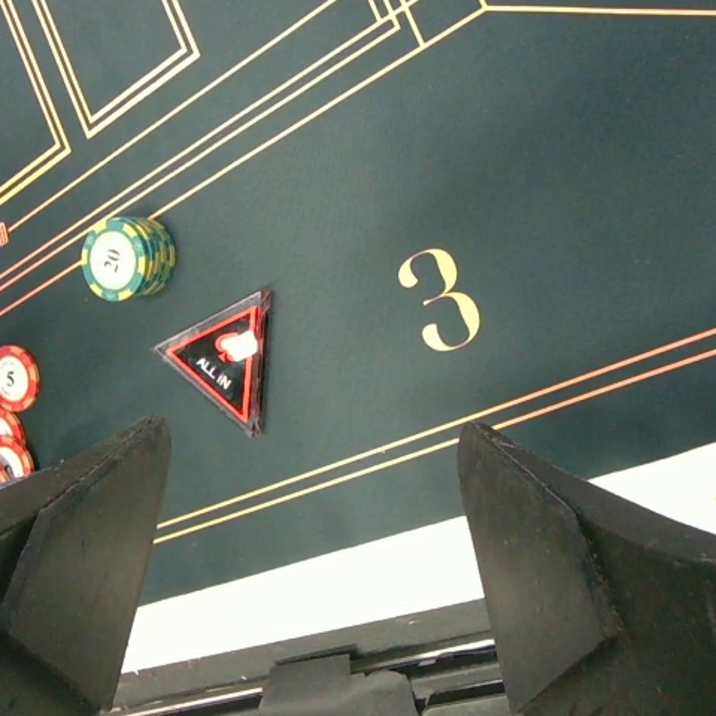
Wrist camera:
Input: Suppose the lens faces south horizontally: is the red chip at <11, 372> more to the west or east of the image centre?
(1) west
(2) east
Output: 2
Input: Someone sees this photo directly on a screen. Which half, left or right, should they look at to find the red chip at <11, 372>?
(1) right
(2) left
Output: 2
